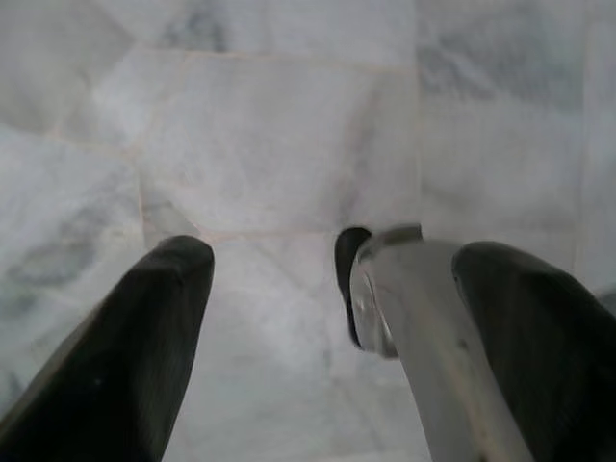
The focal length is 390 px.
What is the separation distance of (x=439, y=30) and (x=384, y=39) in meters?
0.085

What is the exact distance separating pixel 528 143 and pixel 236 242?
49.3 centimetres

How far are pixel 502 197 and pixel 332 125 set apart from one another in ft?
0.968

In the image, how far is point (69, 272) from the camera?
0.664 m

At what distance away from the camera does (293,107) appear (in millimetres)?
622

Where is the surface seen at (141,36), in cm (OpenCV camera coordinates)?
(-27.8, -31.4, 63.1)

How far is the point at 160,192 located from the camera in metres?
0.647

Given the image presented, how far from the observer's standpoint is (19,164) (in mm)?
660

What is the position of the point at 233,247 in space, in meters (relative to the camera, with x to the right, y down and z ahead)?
(-0.130, 0.030, 0.647)

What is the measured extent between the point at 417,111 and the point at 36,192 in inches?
25.52

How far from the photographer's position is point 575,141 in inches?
24.13

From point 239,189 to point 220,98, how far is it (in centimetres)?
14.8

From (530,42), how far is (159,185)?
62.9 cm

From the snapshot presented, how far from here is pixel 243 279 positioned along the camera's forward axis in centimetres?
65.0

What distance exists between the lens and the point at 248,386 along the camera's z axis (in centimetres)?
66.6

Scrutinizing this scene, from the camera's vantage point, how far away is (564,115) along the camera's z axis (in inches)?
23.95

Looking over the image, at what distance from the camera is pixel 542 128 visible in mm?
611

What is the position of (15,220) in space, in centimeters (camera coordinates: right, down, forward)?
(-50.8, -1.5, 66.5)
